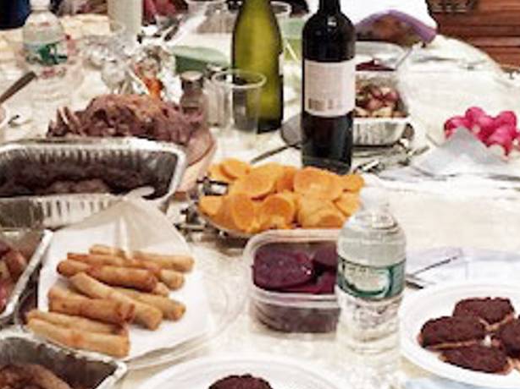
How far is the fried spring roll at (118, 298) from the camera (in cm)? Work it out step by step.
Opposite edges: (71, 284), (163, 317)
Actual size ≈ 10.5 cm
Apparent size = sqrt((163 - 71)^2 + (317 - 284)^2) = 98 px
Focal length ≈ 1110 px
Depth = focal length * actual size / apparent size = 1110 * 10.5 / 98 = 118.9 cm
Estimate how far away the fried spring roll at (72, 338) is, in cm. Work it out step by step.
Opposite edges: (27, 323), (130, 346)
Actual size ≈ 10.7 cm
Apparent size = sqrt((130 - 27)^2 + (346 - 323)^2) = 106 px
Depth = focal length * actual size / apparent size = 1110 * 10.7 / 106 = 112.0 cm
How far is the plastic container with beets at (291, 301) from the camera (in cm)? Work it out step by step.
Opposite edges: (291, 231), (291, 334)
Actual size ≈ 11.3 cm
Apparent size = 334 - 231 = 103 px
Depth = focal length * actual size / apparent size = 1110 * 11.3 / 103 = 121.8 cm
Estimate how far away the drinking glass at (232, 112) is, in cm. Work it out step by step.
Opposite edges: (231, 70), (231, 155)
Actual size ≈ 13.7 cm
Apparent size = 155 - 70 = 85 px
Depth = focal length * actual size / apparent size = 1110 * 13.7 / 85 = 178.9 cm
